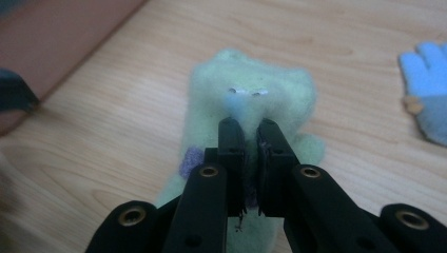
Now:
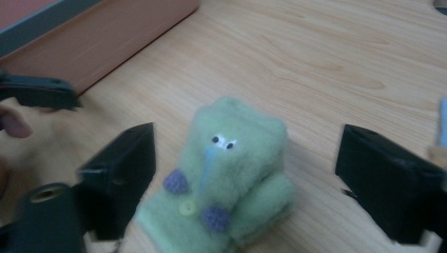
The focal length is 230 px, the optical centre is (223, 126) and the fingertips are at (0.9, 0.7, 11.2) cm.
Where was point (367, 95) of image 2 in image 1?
[341, 61]
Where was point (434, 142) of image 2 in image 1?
[404, 93]
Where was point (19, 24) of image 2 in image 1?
out of view
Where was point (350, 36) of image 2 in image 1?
[311, 9]
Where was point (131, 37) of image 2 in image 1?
[85, 31]
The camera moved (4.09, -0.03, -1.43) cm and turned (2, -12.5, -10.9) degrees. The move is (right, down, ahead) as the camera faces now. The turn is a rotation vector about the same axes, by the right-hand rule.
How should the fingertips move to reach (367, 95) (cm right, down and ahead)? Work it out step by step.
Same point in image 1: (341, 61)
Lens distortion: small
With the camera's turn undone = (341, 61) rotated by (-2, 12.5, 10.9) degrees = (424, 92)
Parallax in x = 424 − 367 = 57 px
Pixels from centre = 424 − 223 = 201 px
Depth = (focal length × move right − pixels from centre × move ahead) ÷ parallax = (230 × 4.09 − 201 × (-1.43)) ÷ 57 = (940.7 − (-287.43)) ÷ 57 = 1228.13 ÷ 57 = 21.5 cm
Right of the camera ≈ 13.6 cm
Down from the camera ≈ -2.9 cm
Offset = (right, down, depth) − fingertips = (13.6, -2.9, 21.5) − (0.9, 0.7, 11.2) = (12.7, -3.6, 10.3) cm
Between the fingers? no
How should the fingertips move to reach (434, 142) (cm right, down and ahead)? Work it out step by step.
Same point in image 1: (404, 93)
Lens distortion: small
With the camera's turn undone = (404, 93) rotated by (-2, 12.5, 10.9) degrees = (507, 143)
Parallax in x = 507 − 434 = 73 px
Pixels from centre = 507 − 223 = 284 px
Depth = (focal length × move right − pixels from centre × move ahead) ÷ parallax = (230 × 4.09 − 284 × (-1.43)) ÷ 73 = (940.7 − (-406.12)) ÷ 73 = 1346.82 ÷ 73 = 18.4 cm
Right of the camera ≈ 17.1 cm
Down from the camera ≈ 1.4 cm
Offset = (right, down, depth) − fingertips = (17.1, 1.4, 18.4) − (0.9, 0.7, 11.2) = (16.2, 0.7, 7.2) cm
Between the fingers? no
